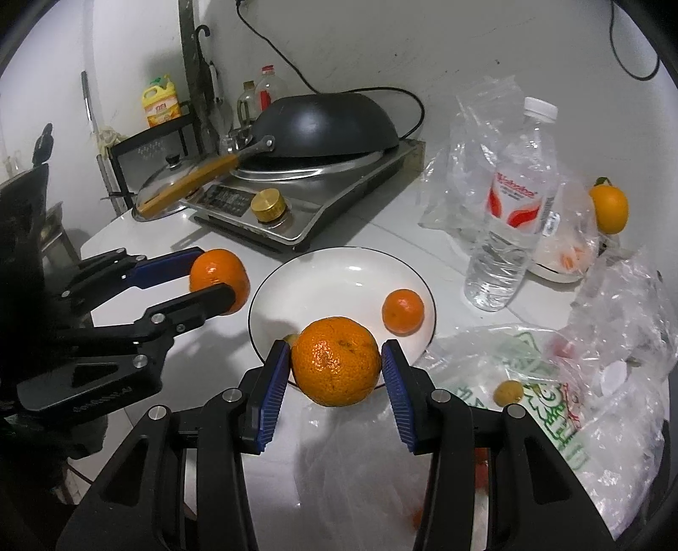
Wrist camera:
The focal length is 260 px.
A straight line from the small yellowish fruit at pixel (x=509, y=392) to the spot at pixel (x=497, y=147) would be 9.5 in long.
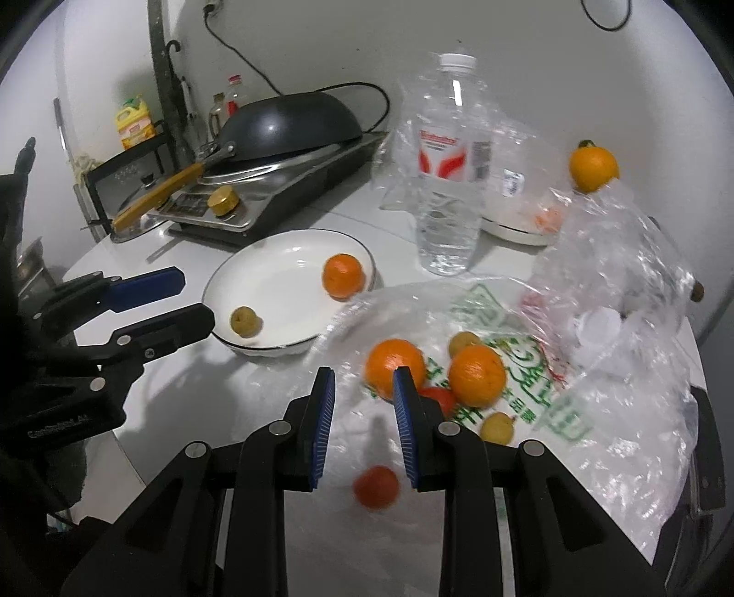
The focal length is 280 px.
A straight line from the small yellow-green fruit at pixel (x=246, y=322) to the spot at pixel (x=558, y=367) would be 10.7 in long.
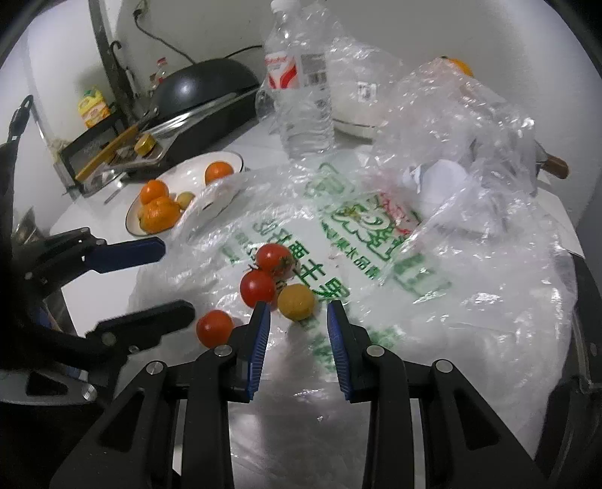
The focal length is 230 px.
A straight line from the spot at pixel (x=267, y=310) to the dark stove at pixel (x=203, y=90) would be 19.1 in long.
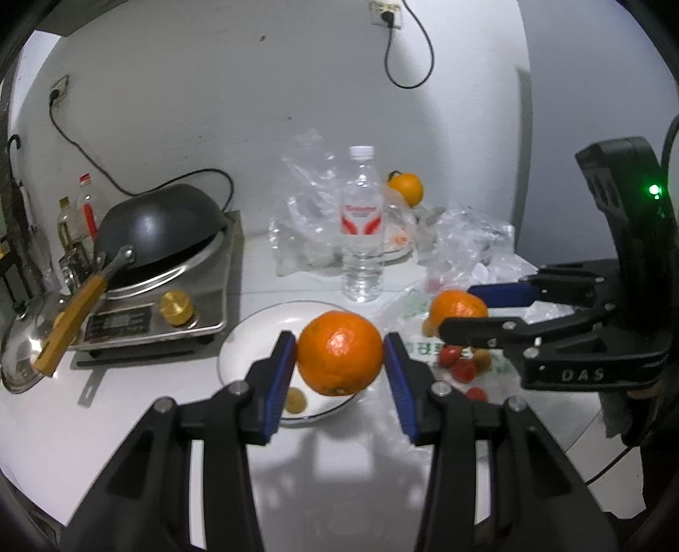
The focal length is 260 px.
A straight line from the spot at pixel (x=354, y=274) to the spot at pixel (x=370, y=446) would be 9.4 in long.
